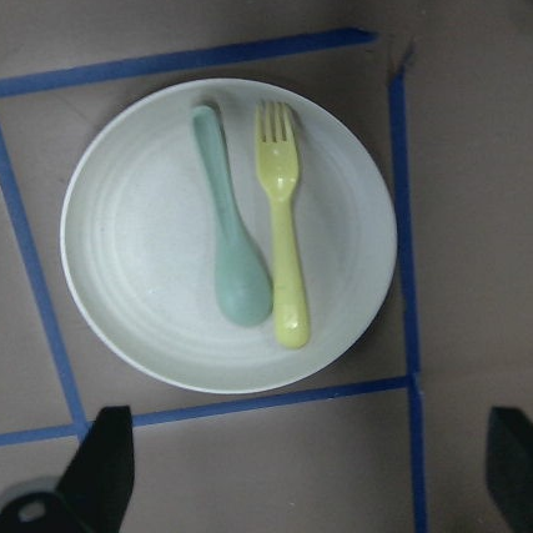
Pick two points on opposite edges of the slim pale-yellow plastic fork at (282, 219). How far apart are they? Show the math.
Real span ≈ 15.9 cm
Edge pixels: (271, 103), (296, 348)
Apparent span = √((296 - 271)² + (348 - 103)²) = 246 px
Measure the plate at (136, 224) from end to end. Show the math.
Real span ≈ 21.0 cm
Edge pixels: (60, 235), (395, 235)
Apparent span = 395 - 60 = 335 px
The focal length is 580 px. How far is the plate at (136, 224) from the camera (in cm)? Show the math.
Distance from the camera = focal length · real span / apparent span = 580 · 21.0 / 335 = 36.4 cm
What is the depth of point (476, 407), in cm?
42.9
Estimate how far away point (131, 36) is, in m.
0.33
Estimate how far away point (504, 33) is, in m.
0.34
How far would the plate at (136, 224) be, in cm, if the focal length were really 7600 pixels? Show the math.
Distance from the camera = focal length · real span / apparent span = 7600 · 21.0 / 335 = 476.4 cm
